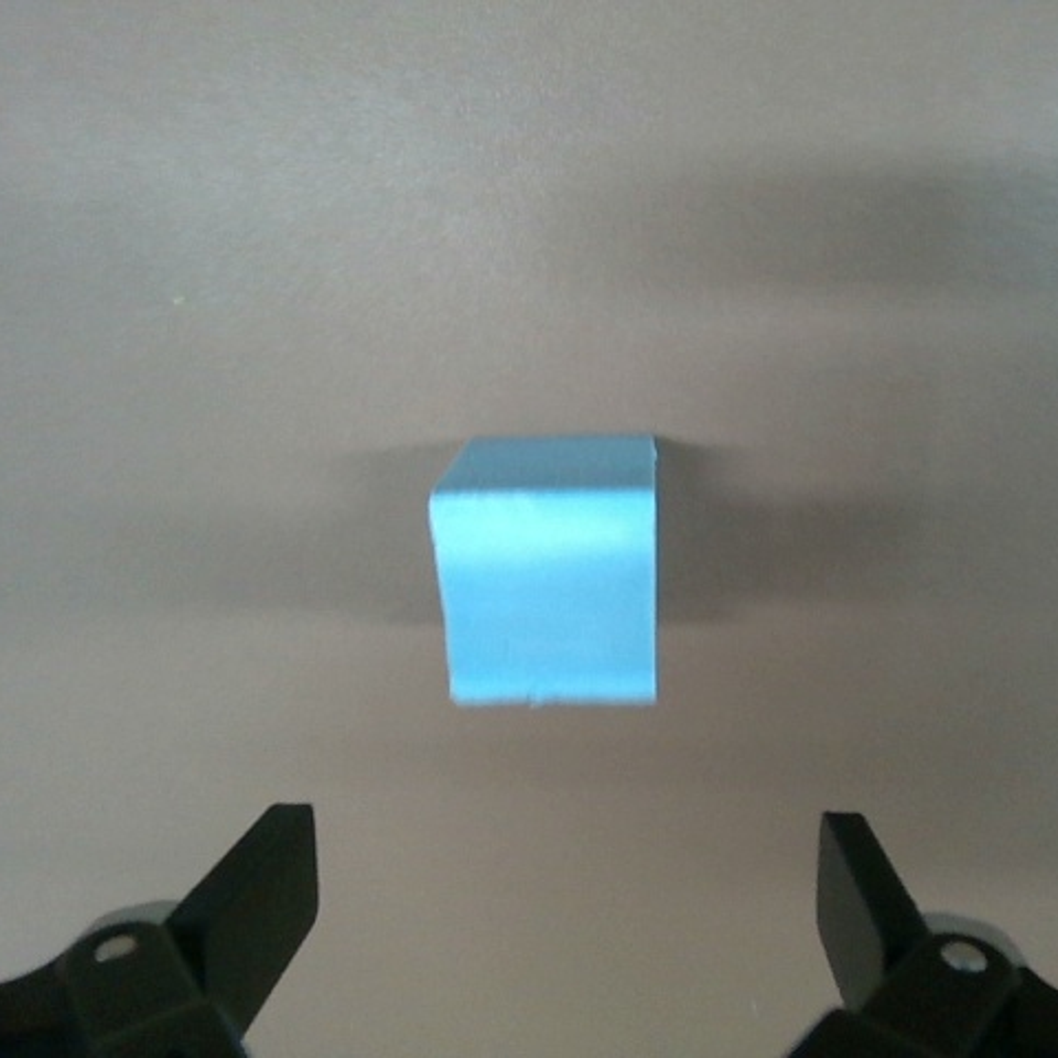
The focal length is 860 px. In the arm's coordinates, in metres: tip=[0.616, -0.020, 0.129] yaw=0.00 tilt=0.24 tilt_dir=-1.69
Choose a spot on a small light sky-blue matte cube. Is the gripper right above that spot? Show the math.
Small light sky-blue matte cube: at (538, 519)
Where the gripper would land: (591, 674)
Offset right in the picture ≈ -0.012 m
Offset up in the picture ≈ 0.046 m
Picture right, in the arm's axes = (cos(yaw), sin(yaw)) = (cos(0.00), sin(0.00)) = (1.000, 0.000)
Picture up, in the arm's axes = (-sin(yaw), cos(yaw)) = (0.000, 1.000)
Move = offset right × picture right + offset up × picture up = -0.012 × (1.000, 0.000) + 0.046 × (0.000, 1.000) = (-0.012, 0.046) m
Target = tip + move = (0.616, -0.020) + (-0.012, 0.046) = (0.604, 0.026) m
Length of the move = √((-0.012)² + 0.046²) = 0.048 m
Lined up (within 0.02 m)? 0.048 ≥ 0.02, so no
